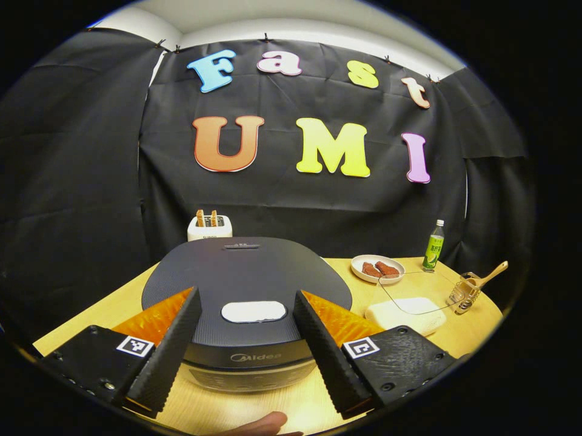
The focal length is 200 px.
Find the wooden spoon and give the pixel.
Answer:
(491,275)

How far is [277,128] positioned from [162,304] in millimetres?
850

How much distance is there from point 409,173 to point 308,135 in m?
0.546

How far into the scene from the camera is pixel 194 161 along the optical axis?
72.0 cm

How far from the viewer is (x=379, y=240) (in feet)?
2.936

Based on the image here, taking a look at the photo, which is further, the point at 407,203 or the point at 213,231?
the point at 407,203

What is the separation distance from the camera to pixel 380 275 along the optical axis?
0.561 metres

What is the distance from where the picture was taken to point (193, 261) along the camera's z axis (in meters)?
0.202

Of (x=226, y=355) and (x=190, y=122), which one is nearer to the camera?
(x=226, y=355)

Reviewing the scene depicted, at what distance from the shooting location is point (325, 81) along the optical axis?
0.738 m

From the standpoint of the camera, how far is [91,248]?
1.459 feet

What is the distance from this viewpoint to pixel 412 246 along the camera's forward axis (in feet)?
2.959

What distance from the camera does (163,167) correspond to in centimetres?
68.2

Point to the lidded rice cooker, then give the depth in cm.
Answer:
[245, 284], 16.9 cm

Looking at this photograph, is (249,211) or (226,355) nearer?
(226,355)

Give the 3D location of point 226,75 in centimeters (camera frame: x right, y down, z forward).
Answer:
(-27.0, -80.5, 66.9)

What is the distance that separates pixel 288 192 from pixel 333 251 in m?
0.369

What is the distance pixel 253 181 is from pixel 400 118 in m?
0.886

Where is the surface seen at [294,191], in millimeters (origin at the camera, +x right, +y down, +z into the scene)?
(19, -126, 816)
